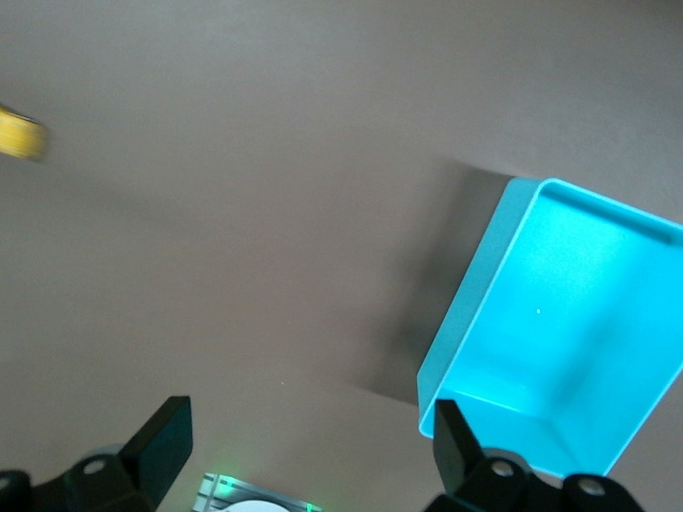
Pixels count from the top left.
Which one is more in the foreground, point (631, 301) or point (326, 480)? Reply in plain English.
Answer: Point (631, 301) is nearer.
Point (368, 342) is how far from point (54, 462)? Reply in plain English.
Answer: It's about 21.1 inches.
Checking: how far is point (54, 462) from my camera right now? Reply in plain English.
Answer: Looks like 25.3 inches.
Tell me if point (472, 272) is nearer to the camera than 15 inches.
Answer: No
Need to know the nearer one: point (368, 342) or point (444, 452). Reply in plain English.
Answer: Point (444, 452).
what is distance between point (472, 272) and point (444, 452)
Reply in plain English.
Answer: Around 15.5 inches.
